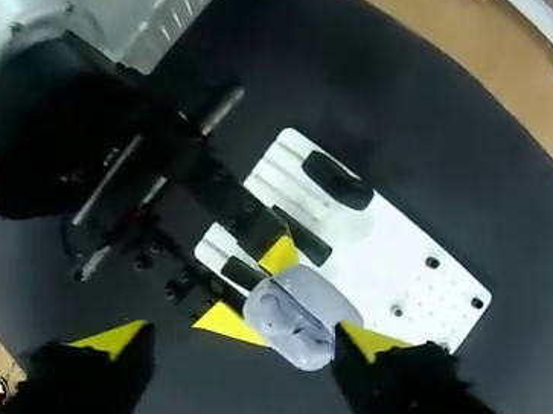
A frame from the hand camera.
Q: Let me know the depth of the flat white rectangular board at <396, 259>.
A: 11.9 inches
Q: Between the surface at <177, 367> and the surface at <303, 317>, which is further from where the shot was taken?
A: the surface at <177, 367>
Q: Find the distance between the flat white rectangular board at <396, 259> and the surface at <177, 367>.
A: 10.2 inches
Q: Report the depth value at the surface at <130, 11>.
A: 12.9 inches
Q: What's the 3D distance the surface at <476, 311> to the surface at <130, 11>?
A: 21.6 inches
Q: From where the camera sits, does the surface at <37, 379> lie nearer than the surface at <296, 130>? True or false?
A: true
Q: What is the depth value of the surface at <476, 311>?
A: 11.7 inches
Q: Tell me how far it is between the surface at <427, 172> and the surface at <296, 130>.
A: 5.6 inches
